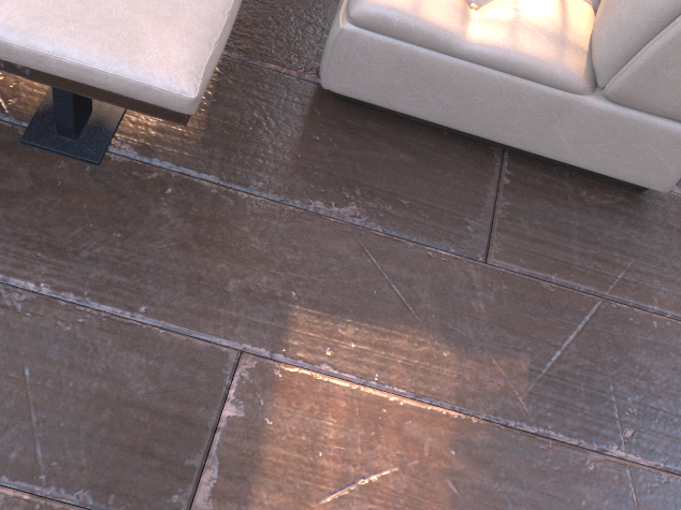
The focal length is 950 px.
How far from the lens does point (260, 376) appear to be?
1.65 metres

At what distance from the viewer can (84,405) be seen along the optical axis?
1.57m

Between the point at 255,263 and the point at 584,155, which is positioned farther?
the point at 584,155

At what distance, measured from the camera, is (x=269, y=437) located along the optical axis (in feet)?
5.23

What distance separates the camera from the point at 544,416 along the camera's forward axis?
1703mm

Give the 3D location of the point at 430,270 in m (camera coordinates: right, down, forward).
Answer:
(0.17, 0.03, 1.82)

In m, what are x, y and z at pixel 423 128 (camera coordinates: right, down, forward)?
(0.18, -0.27, 2.00)

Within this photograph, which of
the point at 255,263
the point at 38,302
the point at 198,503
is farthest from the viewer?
the point at 255,263

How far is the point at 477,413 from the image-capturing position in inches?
66.3

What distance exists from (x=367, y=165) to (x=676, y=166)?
24.5 inches

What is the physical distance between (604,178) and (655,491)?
67 centimetres

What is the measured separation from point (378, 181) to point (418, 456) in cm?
57

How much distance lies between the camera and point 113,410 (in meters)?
1.57

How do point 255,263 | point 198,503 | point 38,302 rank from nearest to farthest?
point 198,503
point 38,302
point 255,263

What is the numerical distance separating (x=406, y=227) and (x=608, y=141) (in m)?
0.44

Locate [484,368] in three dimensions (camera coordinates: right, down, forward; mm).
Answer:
(263, 207, 1730)

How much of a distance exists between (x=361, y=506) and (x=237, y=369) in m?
0.31

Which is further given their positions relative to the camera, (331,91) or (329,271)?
(331,91)

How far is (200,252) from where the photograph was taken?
1.75 m

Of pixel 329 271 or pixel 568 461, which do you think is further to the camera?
pixel 329 271

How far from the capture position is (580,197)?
1.98 metres

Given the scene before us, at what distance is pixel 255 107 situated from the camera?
1945 mm

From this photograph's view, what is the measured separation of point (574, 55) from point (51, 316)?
1.06 metres
